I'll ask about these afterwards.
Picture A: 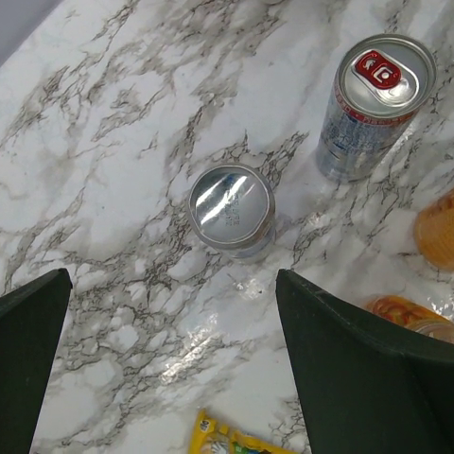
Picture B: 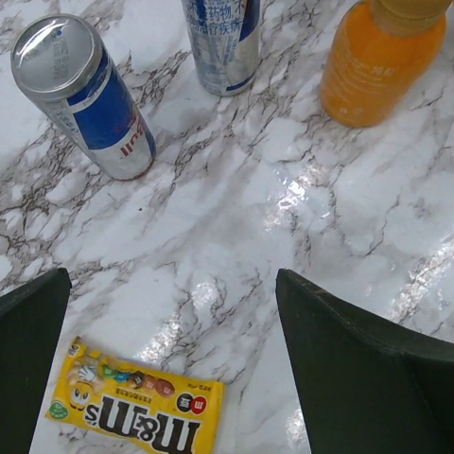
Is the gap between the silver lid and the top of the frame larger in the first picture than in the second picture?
Yes
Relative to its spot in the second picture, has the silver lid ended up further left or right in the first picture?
Right
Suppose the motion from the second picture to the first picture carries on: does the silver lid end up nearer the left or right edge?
Right
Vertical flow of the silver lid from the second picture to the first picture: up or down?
Down
